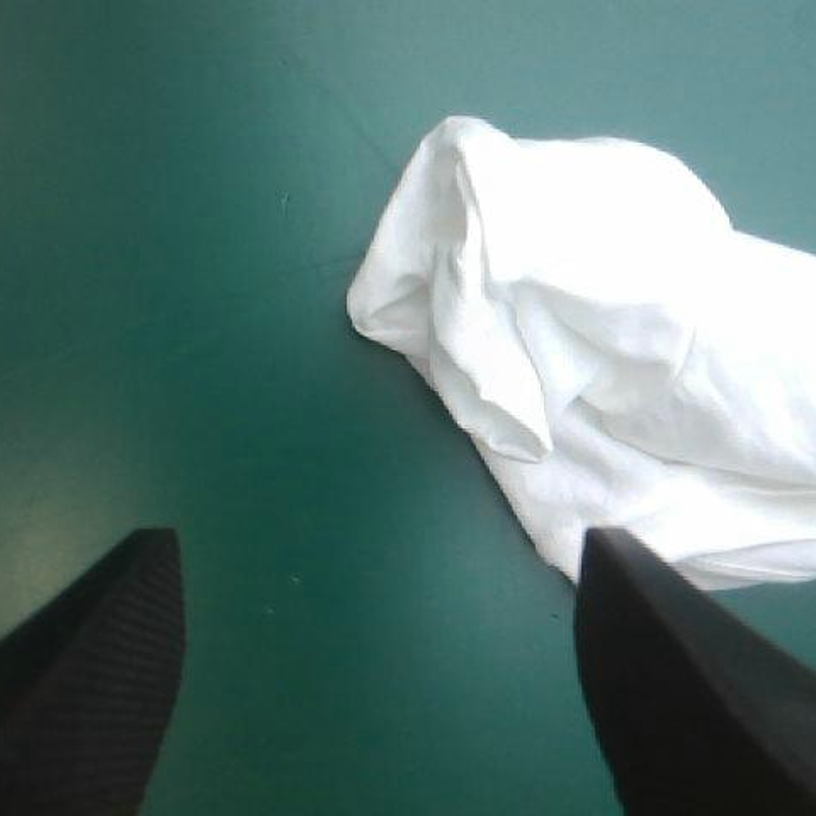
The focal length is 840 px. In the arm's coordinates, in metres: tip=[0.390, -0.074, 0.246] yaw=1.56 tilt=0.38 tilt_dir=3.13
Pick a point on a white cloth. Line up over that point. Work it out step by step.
White cloth: at (658, 373)
Where the gripper would land: (382, 469)
Offset right in the image ~ 0.087 m
Offset up in the image ~ 0.030 m
Image right, in the arm's axes = (cos(yaw), sin(yaw)) = (cos(1.56), sin(1.56)) = (0.011, 1.000)
Image up, in the arm's axes = (-sin(yaw), cos(yaw)) = (-1.000, 0.011)
Move = offset right * image right + offset up * image up = 0.087 * (0.011, 1.000) + 0.030 * (-1.000, 0.011) = (-0.029, 0.087) m
New position = tip + move = (0.390, -0.074) + (-0.029, 0.087) = (0.361, 0.013) m
Length of the move = sqrt((-0.029)**2 + 0.087**2) = 0.092 m
Already lined up (within 0.02 m)? 0.092 >= 0.02, so no
